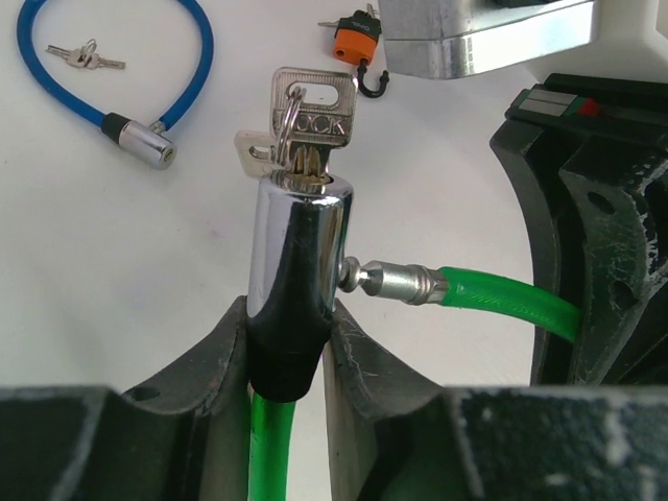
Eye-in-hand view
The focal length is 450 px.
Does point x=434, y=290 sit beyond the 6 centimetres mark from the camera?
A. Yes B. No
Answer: A
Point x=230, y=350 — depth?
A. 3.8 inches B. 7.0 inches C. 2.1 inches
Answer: A
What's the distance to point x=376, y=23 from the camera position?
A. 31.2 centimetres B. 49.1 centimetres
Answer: B
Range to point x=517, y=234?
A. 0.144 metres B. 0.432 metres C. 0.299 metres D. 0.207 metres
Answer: B
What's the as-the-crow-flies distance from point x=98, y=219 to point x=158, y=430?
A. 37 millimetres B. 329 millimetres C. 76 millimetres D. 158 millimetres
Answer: B
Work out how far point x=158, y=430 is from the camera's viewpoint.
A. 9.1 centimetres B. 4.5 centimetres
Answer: B
